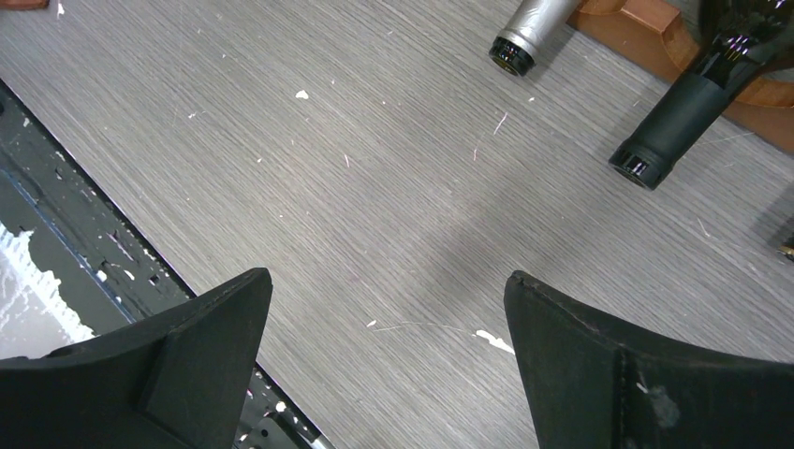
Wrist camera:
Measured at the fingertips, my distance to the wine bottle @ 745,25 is twenty-one centimetres.
